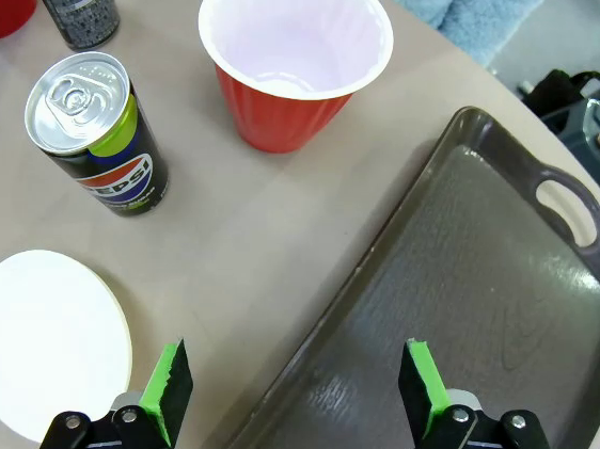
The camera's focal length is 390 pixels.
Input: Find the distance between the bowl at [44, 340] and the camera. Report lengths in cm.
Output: 17.6
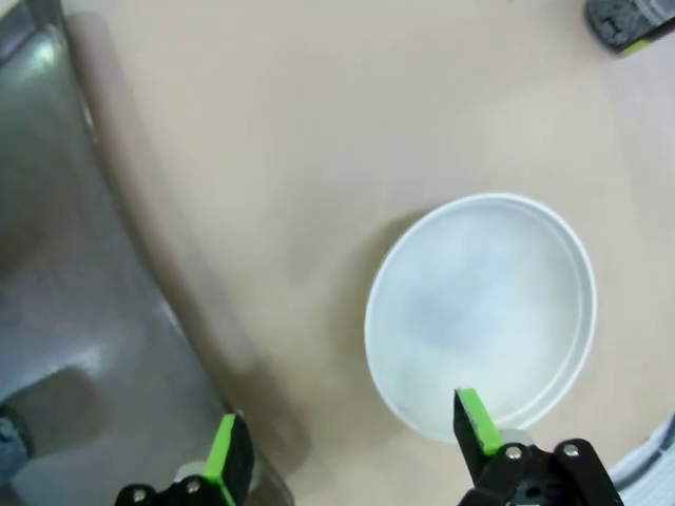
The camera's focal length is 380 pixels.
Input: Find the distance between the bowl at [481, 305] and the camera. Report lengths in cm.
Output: 19.2
